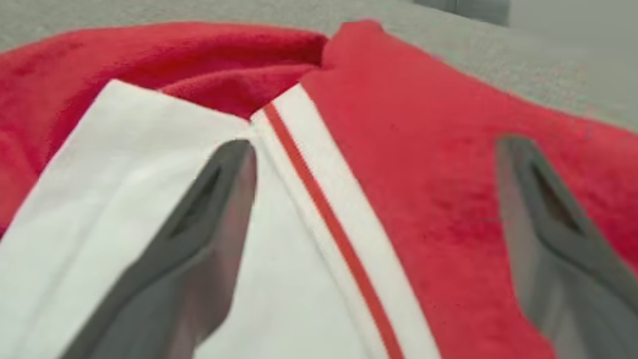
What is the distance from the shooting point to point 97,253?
0.535 feet

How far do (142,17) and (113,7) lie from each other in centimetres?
2.1

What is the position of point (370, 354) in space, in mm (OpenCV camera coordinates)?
(14, 46, 164)

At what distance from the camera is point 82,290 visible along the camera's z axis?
15.7 cm

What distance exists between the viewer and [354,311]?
170 millimetres

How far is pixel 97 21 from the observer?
0.988ft

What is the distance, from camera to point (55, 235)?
164 mm

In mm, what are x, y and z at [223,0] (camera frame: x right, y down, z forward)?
(-53, -99, 326)

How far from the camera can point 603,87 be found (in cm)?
27.9

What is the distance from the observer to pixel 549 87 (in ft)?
0.90

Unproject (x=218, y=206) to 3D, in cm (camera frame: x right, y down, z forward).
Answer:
(-1.5, 0.4, 9.3)

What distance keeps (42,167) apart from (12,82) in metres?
0.03

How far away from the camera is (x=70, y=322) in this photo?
0.15m

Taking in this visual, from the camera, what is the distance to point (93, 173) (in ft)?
0.57
